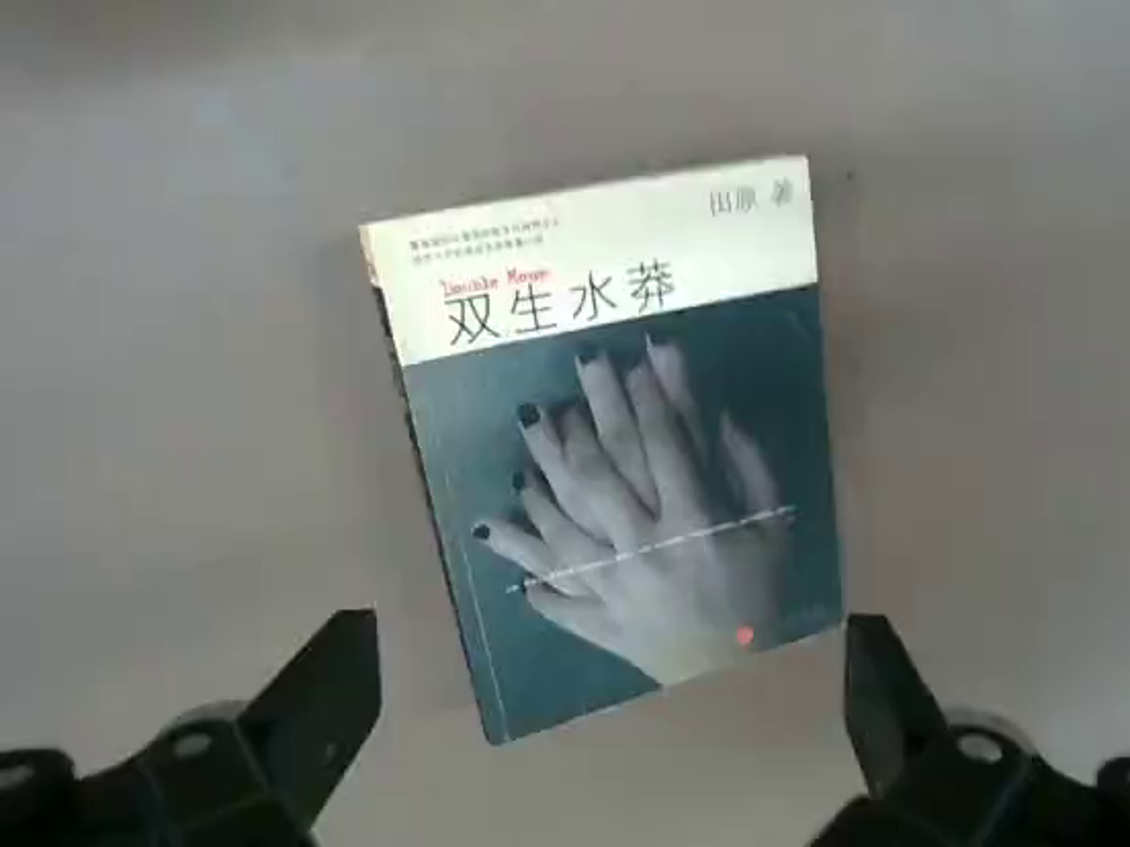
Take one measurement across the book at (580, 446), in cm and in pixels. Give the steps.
True span ~ 16.3 cm
Edge pixels: (426, 485), (824, 386)
Apparent span = sqrt((824 - 426)**2 + (485 - 386)**2) = 410 px
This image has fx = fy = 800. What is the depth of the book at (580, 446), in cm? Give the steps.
Depth = focal length * true span / apparent span = 800 * 16.3 / 410 = 31.8 cm
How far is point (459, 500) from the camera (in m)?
0.294
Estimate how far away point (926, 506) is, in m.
0.365
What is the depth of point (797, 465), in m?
0.338
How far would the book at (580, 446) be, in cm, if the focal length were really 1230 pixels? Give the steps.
Depth = focal length * true span / apparent span = 1230 * 16.3 / 410 = 48.9 cm
